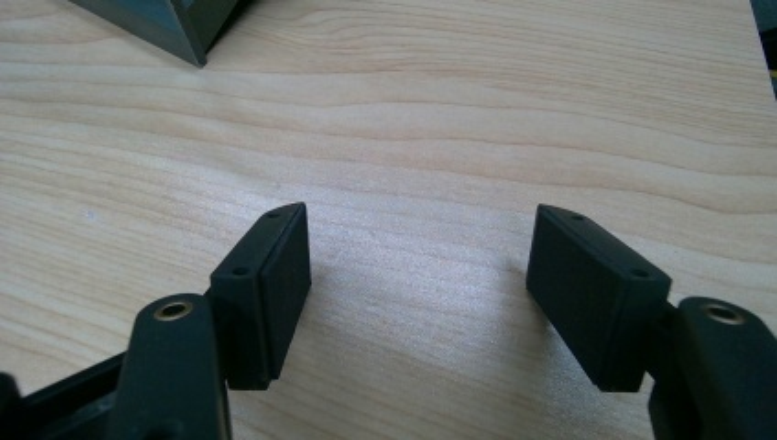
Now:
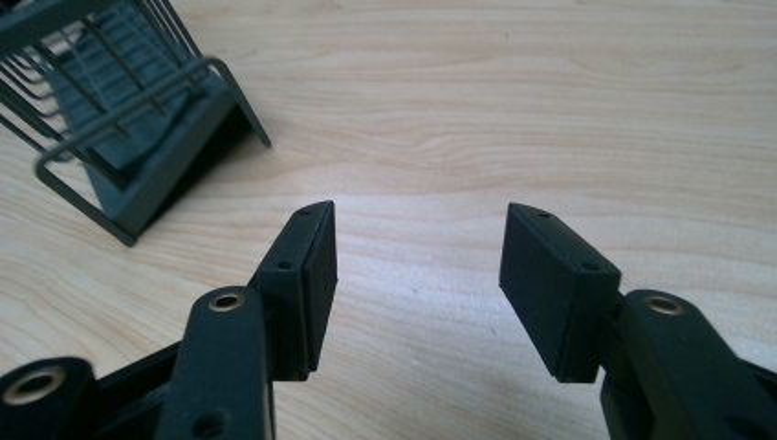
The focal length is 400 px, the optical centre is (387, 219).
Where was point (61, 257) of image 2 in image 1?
out of view
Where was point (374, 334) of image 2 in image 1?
[219, 239]
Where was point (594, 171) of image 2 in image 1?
[501, 62]
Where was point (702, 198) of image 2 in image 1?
[608, 97]
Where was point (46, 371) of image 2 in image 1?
on the gripper
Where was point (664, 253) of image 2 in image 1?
[567, 151]
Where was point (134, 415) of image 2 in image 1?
on the gripper
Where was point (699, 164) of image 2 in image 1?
[606, 63]
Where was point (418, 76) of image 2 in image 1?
out of view
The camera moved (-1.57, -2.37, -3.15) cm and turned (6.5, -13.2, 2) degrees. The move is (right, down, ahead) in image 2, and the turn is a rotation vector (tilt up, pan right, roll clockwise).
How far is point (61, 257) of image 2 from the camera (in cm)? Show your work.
Match in image 1: out of view, so can't triangulate
Estimated depth: about 21.5 cm
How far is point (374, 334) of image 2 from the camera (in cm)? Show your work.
Match in image 1: (219, 239)
Lens distortion: small
Without the rotation = (219, 239) rotated by (-6.5, 13.2, -2) degrees = (320, 286)
Parallax in x = 320 - 374 = -54 px
Pixels from centre = 320 - 387 = -67 px
Depth = (focal length * move right - pixels from centre * move ahead) / parallax = (400 * (-1.57) - (-67) * (-3.15)) / (-54) = (-628 - 211.05) / (-54) = -839.05 / (-54) = 15.5 cm
